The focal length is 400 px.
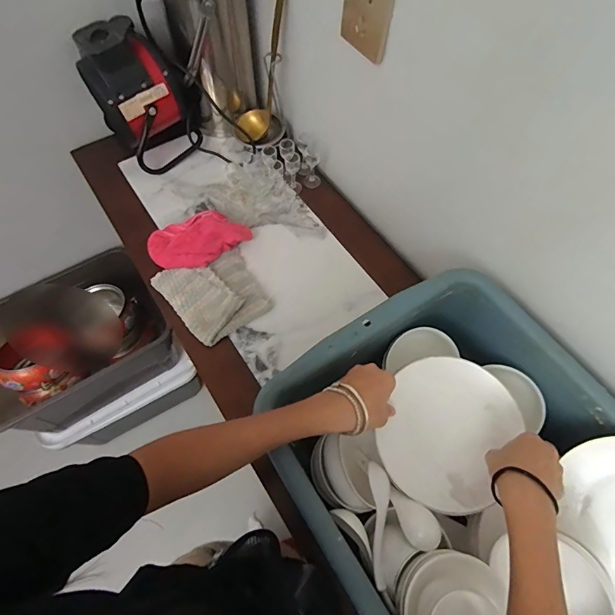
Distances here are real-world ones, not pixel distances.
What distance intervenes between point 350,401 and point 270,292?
1.158 ft

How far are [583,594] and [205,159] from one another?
0.934 metres

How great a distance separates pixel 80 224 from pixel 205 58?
59.9 cm

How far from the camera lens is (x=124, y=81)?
2.366 ft

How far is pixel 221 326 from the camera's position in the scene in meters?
0.665

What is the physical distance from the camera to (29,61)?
0.703m

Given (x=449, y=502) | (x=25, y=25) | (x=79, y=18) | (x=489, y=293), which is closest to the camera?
(x=449, y=502)

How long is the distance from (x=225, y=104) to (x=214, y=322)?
53.8 cm

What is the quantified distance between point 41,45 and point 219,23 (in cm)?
31.3

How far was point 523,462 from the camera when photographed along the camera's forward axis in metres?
0.410

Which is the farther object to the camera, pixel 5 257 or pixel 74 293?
pixel 74 293

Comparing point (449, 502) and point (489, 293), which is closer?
point (449, 502)

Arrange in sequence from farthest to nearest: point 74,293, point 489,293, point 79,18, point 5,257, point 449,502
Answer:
point 74,293
point 5,257
point 79,18
point 489,293
point 449,502

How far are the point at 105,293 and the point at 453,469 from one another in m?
1.092

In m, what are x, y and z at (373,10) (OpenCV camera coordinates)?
(0.088, -0.394, 0.527)

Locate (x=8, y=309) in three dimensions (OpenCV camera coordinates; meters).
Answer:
(-0.811, 0.005, 1.078)

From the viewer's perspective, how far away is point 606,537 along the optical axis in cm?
45.6

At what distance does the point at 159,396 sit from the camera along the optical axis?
125.9 cm

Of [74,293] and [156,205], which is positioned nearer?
[156,205]

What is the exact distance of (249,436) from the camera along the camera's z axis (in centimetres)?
40.4

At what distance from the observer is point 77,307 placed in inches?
45.46

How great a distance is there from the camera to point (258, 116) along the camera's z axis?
34.05 inches

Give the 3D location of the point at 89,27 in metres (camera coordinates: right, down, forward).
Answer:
(-0.401, -0.517, 0.733)
